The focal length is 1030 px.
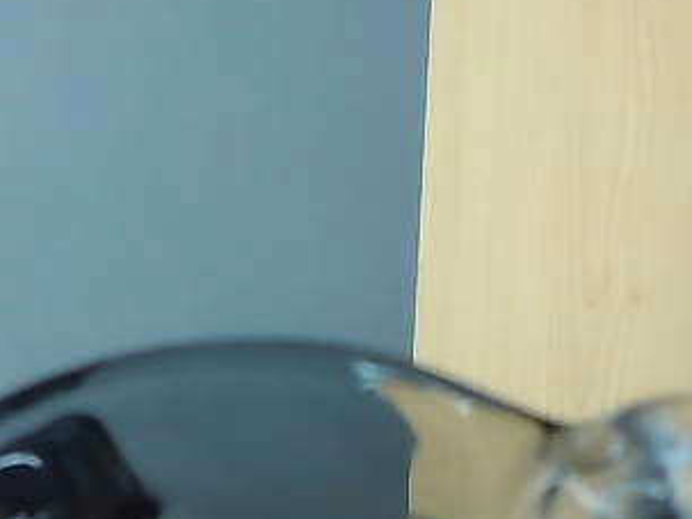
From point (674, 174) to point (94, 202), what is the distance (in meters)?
0.333

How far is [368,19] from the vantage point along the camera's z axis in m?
0.673

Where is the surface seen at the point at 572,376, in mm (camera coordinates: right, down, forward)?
(112, 58, 509)

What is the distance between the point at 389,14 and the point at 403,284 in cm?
17.8

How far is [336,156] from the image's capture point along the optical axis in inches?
26.18

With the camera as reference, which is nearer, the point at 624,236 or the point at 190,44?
the point at 624,236

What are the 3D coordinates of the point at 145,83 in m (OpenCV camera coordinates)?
(-0.119, -0.105, 0.619)

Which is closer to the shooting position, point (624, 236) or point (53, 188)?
point (624, 236)

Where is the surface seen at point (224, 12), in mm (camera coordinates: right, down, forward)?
(-74, -152, 637)

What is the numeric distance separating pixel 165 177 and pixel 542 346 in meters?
0.247

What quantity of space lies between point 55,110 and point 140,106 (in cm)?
4.8

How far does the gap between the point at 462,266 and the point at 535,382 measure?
10.8 centimetres

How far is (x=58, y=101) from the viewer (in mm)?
602

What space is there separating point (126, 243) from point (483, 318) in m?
0.214

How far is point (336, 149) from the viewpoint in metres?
0.665

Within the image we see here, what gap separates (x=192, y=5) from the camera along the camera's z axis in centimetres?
63.0

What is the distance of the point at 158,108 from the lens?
0.623 meters

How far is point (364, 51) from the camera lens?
2.206 feet

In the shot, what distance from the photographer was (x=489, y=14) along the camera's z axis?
614mm

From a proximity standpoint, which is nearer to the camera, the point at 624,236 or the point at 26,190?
the point at 624,236

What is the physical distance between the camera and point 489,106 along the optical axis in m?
0.606
